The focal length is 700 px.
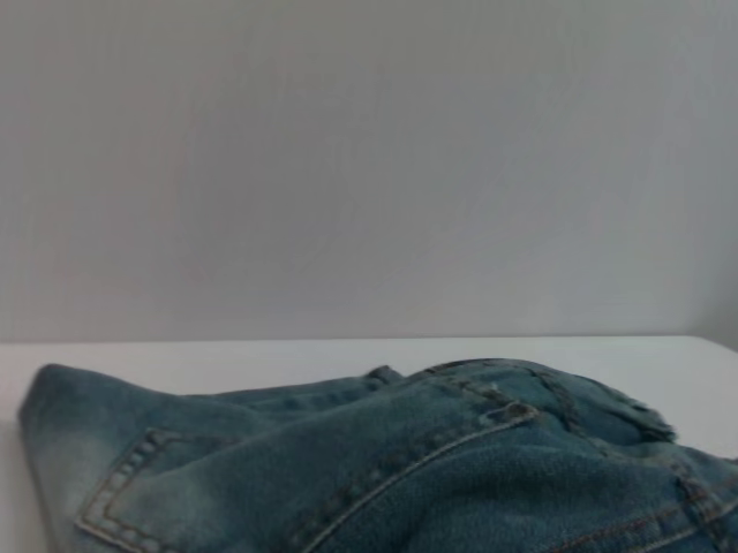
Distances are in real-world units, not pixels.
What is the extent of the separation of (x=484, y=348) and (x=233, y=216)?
0.735ft

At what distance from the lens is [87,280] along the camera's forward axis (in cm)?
35.4

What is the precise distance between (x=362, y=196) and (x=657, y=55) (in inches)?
10.57

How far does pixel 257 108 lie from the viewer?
36.8cm

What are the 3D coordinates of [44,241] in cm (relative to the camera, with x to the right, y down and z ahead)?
(-15.0, -1.8, 33.5)

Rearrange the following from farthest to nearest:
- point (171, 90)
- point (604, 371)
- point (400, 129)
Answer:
1. point (604, 371)
2. point (400, 129)
3. point (171, 90)

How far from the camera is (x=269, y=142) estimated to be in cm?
37.9

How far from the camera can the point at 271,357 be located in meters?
0.41

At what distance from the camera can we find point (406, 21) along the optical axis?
1.308 feet

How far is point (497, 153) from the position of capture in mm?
478

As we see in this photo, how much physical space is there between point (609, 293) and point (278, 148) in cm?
35.8

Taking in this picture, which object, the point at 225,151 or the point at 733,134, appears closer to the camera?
the point at 225,151

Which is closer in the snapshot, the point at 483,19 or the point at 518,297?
the point at 483,19

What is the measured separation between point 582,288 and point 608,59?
0.611 feet

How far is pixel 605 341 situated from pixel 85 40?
47.2 cm

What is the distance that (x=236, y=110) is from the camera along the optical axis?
1.187 feet

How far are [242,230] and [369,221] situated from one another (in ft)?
0.28

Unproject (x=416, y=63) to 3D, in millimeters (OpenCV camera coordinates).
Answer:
(33, -127, 414)

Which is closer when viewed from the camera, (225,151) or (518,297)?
(225,151)

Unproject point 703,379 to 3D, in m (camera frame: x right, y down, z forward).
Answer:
(0.279, 0.082, 0.578)

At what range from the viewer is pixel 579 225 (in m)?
0.56

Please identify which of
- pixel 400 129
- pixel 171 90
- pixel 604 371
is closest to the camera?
pixel 171 90

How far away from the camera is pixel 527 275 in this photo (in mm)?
546
